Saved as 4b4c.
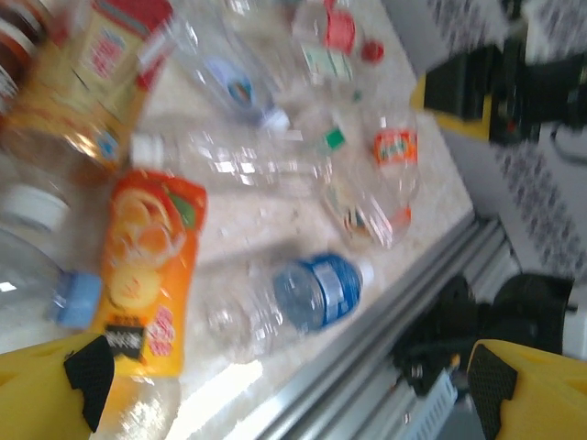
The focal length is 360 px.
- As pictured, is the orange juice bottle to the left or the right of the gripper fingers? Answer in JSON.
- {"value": "left"}
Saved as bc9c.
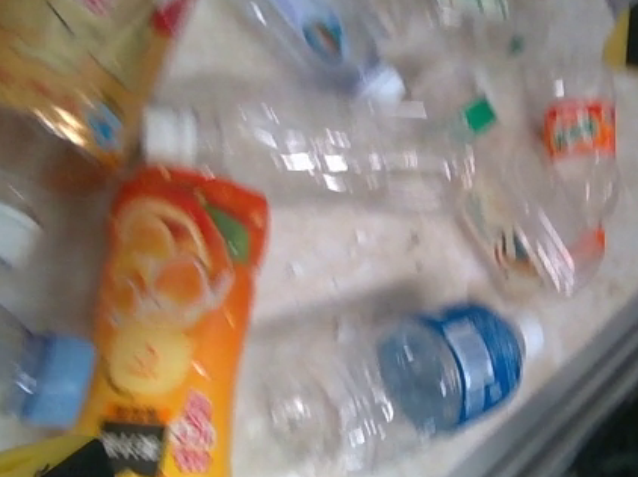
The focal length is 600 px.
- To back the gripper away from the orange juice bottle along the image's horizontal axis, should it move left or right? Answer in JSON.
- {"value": "right"}
